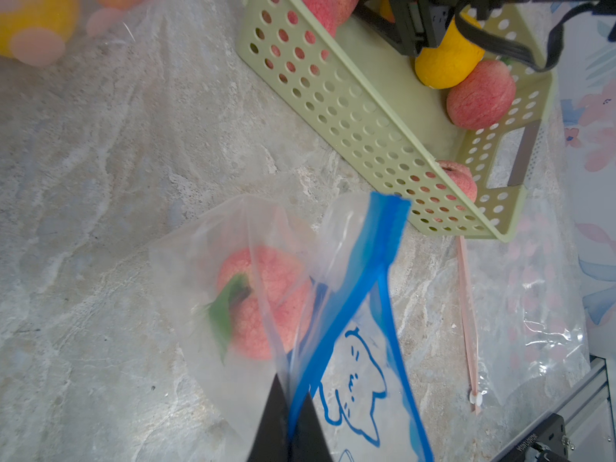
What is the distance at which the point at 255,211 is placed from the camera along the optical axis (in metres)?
0.210

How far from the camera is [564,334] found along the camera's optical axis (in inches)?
18.20

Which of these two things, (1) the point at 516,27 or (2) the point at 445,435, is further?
(2) the point at 445,435

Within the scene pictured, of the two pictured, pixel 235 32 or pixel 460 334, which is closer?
pixel 235 32

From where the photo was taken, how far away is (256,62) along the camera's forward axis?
21.1 cm

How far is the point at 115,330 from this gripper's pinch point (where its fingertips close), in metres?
0.142

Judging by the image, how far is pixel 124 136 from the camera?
172mm

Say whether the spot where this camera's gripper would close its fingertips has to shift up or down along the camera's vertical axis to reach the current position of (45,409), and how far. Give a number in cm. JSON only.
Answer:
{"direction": "down", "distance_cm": 5.0}

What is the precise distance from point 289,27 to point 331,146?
0.345ft

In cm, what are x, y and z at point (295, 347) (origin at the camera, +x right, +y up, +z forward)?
(-0.4, -3.5, 8.3)

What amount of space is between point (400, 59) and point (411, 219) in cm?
17.3

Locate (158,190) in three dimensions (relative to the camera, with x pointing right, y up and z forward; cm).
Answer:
(-10.9, 2.7, 18.1)

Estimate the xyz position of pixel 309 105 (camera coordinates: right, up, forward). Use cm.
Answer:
(0.0, 10.1, 22.4)

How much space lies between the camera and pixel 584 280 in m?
0.550

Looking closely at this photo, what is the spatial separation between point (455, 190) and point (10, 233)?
306 millimetres

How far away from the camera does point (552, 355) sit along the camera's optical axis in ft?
1.449

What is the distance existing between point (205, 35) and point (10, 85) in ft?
0.425

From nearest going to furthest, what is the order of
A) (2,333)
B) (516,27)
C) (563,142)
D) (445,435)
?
(2,333) < (516,27) < (445,435) < (563,142)

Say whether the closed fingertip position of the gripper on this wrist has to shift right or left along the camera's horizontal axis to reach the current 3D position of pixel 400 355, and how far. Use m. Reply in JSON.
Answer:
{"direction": "right", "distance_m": 0.106}

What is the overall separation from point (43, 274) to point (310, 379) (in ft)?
0.588

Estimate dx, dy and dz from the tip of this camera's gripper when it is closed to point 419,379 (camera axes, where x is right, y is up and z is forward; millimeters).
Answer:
(130, -105, 204)

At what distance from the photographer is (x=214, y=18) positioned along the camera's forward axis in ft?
0.678

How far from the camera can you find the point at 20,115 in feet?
0.478

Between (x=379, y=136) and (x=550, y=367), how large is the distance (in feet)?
1.583

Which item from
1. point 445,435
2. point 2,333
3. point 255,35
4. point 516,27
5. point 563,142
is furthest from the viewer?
point 563,142

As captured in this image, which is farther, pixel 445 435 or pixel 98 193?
pixel 445 435

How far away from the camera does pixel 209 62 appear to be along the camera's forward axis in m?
0.203
